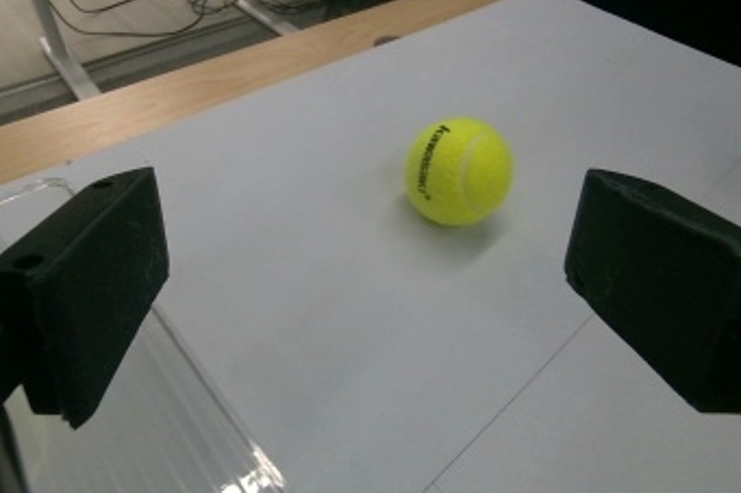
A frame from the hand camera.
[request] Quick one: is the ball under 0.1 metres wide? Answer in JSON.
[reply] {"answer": true}
